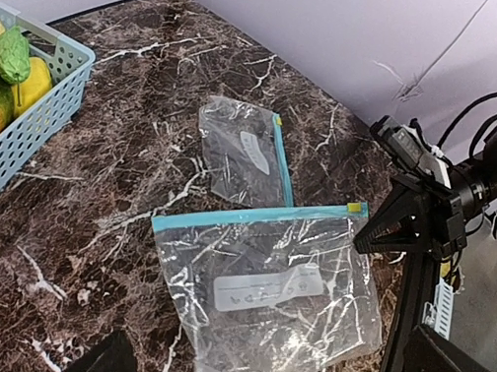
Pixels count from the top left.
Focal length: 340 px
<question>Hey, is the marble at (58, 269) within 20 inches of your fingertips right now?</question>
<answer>yep</answer>
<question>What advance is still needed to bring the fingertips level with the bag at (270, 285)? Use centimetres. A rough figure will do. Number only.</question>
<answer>20</answer>
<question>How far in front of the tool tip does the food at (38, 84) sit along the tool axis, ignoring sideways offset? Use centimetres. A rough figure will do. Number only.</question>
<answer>26</answer>
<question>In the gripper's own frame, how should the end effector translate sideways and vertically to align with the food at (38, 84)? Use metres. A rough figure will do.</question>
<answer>left 0.25, then up 0.05</answer>
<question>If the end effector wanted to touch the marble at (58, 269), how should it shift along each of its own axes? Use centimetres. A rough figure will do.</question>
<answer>left 20, then down 11, then forward 15</answer>
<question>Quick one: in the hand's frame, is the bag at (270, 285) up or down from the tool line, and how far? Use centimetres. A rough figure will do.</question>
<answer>down 16</answer>
